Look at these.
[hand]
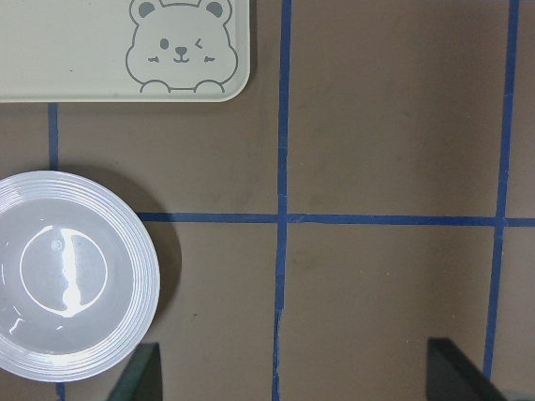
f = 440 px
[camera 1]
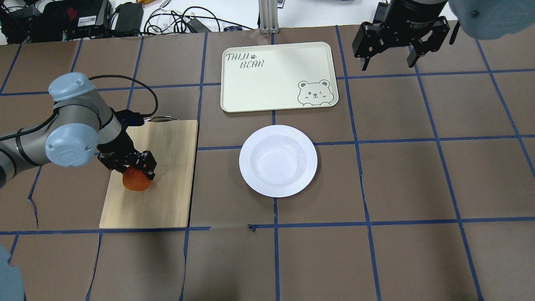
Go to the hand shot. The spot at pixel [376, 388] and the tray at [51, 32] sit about 52 centimetres from each other.
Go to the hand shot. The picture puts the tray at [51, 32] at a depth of 44 centimetres.
